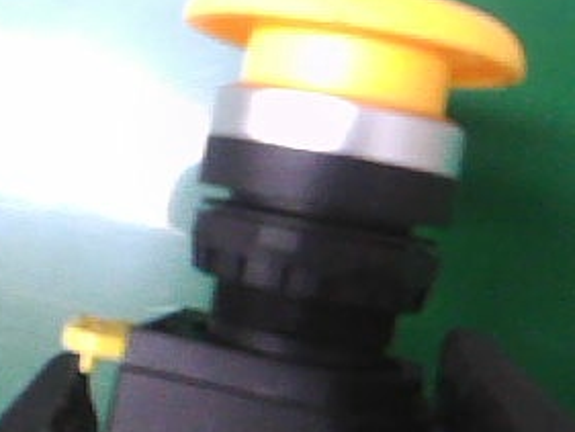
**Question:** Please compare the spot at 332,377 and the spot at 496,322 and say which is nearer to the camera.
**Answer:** The spot at 332,377 is closer to the camera.

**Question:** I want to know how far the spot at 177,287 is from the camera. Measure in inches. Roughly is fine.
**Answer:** The spot at 177,287 sits about 7 in away.

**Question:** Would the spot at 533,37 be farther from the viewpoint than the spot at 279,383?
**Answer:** yep

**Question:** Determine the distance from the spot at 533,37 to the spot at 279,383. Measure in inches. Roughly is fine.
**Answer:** About 4 in, straight-line.

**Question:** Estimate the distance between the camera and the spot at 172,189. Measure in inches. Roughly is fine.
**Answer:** The spot at 172,189 sits about 7 in away.

